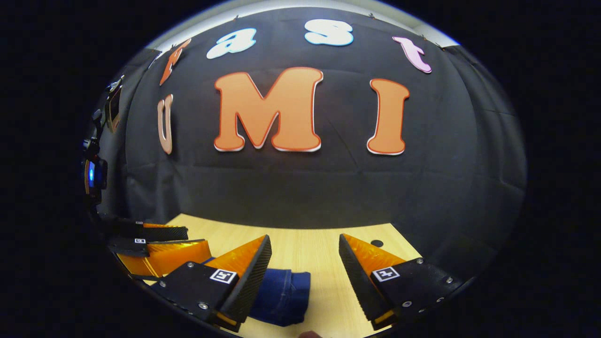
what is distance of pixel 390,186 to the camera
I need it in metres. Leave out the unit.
0.516
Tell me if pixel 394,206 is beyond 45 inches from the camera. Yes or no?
no
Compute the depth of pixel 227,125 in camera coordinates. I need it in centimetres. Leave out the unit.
44.8
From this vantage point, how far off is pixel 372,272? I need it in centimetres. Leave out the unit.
6.6
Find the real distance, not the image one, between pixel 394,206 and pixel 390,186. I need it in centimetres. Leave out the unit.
12.8
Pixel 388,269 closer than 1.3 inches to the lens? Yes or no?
no
